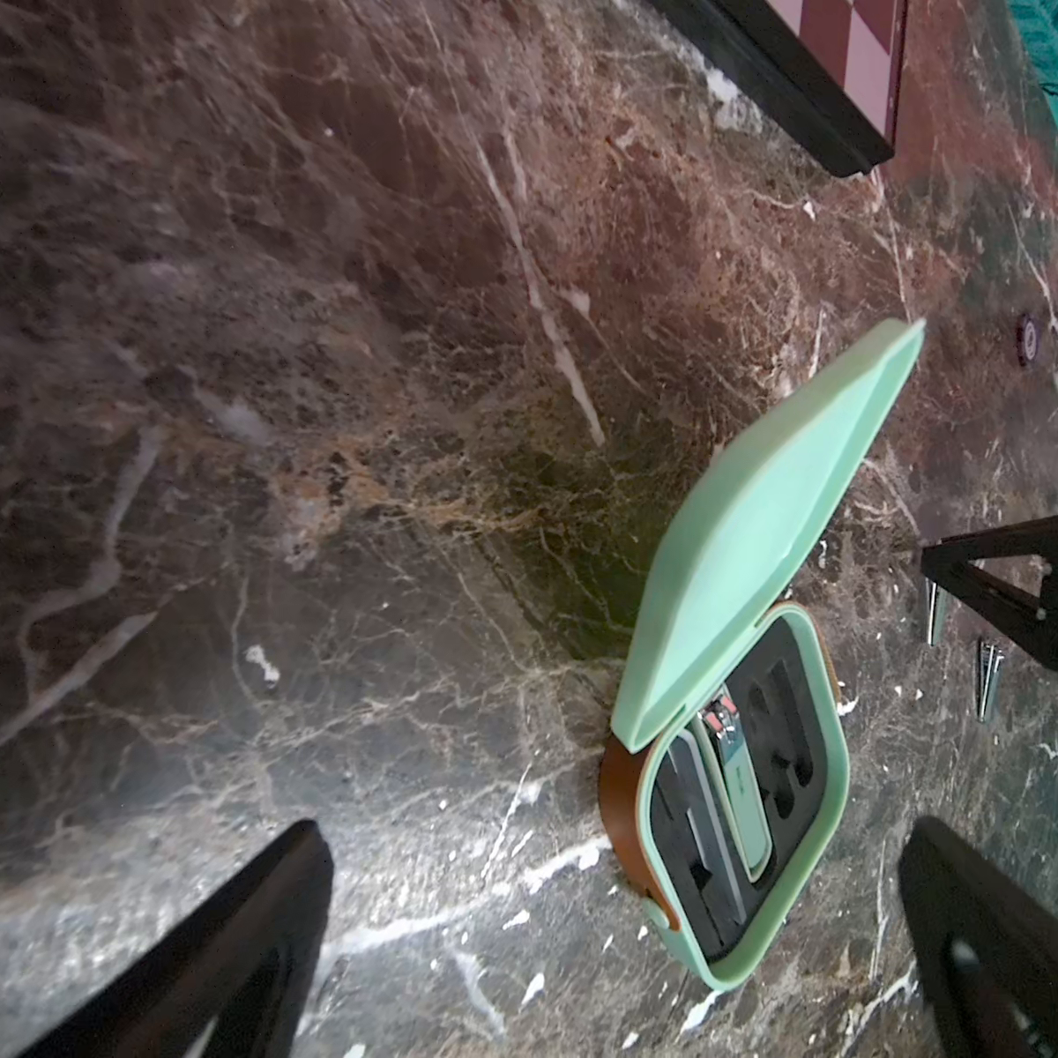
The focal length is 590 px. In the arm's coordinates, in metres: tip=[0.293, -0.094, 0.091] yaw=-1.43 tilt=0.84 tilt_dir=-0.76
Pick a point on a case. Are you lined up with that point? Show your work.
Case: pixel (693, 802)
Going straight down, the gripper lands at: (415, 725)
Offset right in the picture ≈ 0.088 m
Offset up in the picture ≈ -0.039 m
Picture right, in the arm's axes = (cos(yaw), sin(yaw)) = (cos(-1.43), sin(-1.43)) = (0.140, -0.990)
Picture up, in the arm's axes = (-sin(yaw), cos(yaw)) = (0.990, 0.140)
Move = offset right * picture right + offset up * picture up = 0.088 * (0.140, -0.990) + (-0.039) * (0.990, 0.140) = (-0.026, -0.093) m
New position = tip + move = (0.293, -0.094) + (-0.026, -0.093) = (0.267, -0.187) m
Distance to move = sqrt((-0.026)^2 + (-0.093)^2) = 0.097 m
Lined up (within 0.02 m)? 0.097 >= 0.02, so no
